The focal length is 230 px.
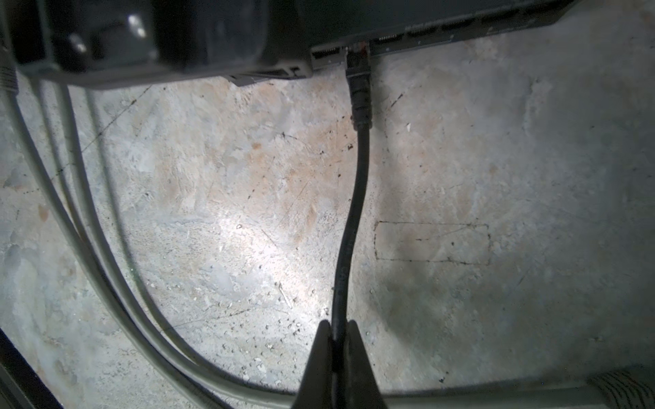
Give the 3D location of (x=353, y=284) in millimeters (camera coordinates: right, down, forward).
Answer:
(9, 42, 123)

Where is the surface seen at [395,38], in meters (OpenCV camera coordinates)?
(0.026, -0.069, 0.105)

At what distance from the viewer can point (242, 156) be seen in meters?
0.14

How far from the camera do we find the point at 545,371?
107 mm

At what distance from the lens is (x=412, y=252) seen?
0.12m

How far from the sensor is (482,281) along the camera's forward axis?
0.11 meters

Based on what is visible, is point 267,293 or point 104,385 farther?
point 104,385

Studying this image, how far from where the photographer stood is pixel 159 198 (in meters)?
0.15

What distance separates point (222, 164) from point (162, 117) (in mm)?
52

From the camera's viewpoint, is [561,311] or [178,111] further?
[178,111]

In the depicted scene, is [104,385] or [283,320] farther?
[104,385]

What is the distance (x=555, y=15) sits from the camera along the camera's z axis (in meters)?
0.10

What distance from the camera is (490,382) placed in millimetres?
111

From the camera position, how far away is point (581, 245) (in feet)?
0.34

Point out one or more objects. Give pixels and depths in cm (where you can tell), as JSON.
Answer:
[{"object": "black cable", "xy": [354, 212]}, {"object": "plug", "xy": [357, 67], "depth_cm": 10.4}, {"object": "ports", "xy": [421, 31]}]

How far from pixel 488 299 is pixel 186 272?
6.67 inches

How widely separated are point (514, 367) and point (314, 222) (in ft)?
0.38

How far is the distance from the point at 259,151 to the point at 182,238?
0.07 m
